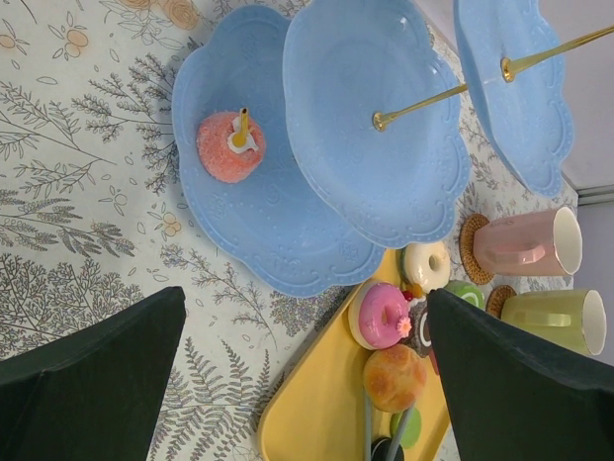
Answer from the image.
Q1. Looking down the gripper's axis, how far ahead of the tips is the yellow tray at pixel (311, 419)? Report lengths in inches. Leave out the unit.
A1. 1.6

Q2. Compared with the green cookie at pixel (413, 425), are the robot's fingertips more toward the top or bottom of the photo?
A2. top

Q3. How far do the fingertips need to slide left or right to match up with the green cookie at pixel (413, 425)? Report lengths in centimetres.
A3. 11.3 right

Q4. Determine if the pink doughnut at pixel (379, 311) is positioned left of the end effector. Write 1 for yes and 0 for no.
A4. 0

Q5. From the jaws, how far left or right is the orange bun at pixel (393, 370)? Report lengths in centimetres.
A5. 7.9 right

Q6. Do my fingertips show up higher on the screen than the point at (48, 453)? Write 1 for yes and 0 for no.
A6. 1

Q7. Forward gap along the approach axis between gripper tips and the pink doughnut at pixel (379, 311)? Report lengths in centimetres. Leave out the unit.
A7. 12.8

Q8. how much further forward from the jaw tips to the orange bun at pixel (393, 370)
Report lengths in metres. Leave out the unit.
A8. 0.085

